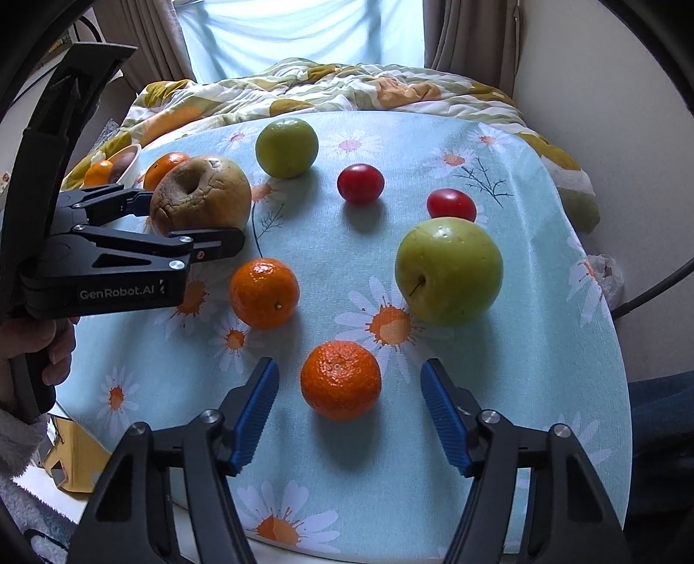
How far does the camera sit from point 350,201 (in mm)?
180

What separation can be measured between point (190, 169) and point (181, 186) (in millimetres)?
13

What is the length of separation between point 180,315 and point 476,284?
0.588ft

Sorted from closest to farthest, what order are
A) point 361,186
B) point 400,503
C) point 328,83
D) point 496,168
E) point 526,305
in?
point 400,503 → point 526,305 → point 361,186 → point 496,168 → point 328,83

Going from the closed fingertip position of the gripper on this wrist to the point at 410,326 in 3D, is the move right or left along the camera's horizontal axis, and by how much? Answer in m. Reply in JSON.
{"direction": "right", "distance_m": 0.033}

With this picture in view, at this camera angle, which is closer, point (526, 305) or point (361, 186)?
point (526, 305)

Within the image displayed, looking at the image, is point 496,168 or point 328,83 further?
point 328,83

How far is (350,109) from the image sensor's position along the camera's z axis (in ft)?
1.768

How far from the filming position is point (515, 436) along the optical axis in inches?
2.42

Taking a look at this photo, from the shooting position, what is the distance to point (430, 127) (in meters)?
0.239

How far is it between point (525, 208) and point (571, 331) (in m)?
0.118

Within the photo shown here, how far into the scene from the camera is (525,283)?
147 millimetres

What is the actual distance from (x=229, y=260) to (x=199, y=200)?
0.176ft

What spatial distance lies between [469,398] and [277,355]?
10.1 cm

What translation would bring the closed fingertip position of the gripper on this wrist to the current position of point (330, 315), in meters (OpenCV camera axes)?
(-0.011, -0.026, 0.020)

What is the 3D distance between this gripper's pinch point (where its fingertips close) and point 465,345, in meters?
0.064

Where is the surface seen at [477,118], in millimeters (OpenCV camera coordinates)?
(361, -494, 552)

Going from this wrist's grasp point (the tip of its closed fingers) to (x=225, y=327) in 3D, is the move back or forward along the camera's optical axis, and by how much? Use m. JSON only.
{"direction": "forward", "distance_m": 0.022}

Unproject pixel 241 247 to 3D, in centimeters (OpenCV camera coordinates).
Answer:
(-6.8, -3.1, 15.9)

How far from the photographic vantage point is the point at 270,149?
0.178m

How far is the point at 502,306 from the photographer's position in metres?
0.142

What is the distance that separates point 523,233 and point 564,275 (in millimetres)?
64

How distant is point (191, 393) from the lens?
5.21 inches

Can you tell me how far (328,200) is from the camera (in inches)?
7.55

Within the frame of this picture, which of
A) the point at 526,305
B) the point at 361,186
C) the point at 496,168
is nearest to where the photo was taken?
the point at 526,305

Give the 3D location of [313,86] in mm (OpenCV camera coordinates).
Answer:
(-127, -790, 767)

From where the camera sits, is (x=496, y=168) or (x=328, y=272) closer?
(x=328, y=272)
